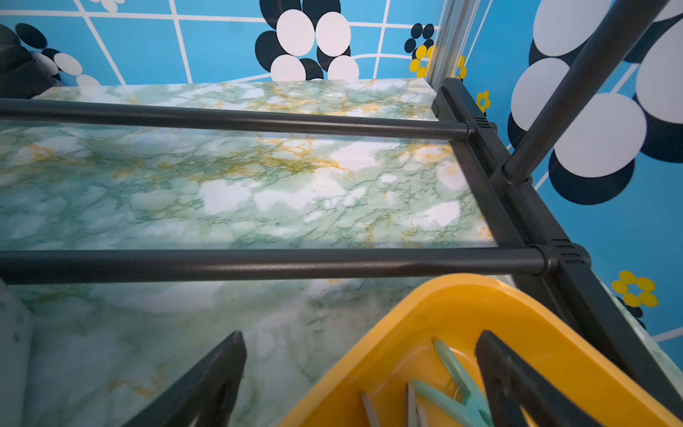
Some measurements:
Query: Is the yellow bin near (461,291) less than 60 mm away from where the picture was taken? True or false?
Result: false
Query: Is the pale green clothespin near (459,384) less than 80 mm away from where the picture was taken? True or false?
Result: false
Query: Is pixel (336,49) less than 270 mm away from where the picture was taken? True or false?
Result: false
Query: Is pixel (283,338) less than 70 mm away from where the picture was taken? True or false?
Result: false
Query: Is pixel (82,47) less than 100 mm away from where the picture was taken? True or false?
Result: false
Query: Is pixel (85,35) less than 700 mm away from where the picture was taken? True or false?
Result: true
